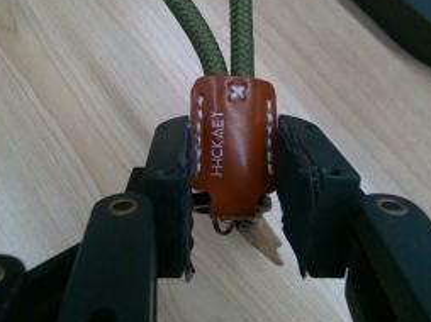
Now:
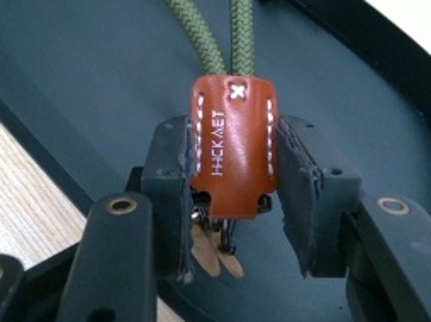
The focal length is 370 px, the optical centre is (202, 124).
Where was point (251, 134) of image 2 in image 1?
moved
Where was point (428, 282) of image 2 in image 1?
on the gripper
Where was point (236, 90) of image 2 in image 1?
moved
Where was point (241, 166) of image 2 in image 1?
moved
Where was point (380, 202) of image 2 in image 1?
on the gripper
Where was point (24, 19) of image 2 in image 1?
out of view
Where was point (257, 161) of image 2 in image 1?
moved
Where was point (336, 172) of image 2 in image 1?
on the gripper
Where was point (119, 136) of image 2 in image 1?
out of view
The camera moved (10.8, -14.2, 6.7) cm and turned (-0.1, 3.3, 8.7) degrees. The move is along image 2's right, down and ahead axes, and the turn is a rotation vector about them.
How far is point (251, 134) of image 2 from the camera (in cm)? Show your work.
Same point in image 1: it moved, so can't triangulate
Depth by eye ≈ 9.9 cm
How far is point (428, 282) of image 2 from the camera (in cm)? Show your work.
Same point in image 1: it moves with the camera, so can't triangulate
Depth by eye ≈ 5.2 cm
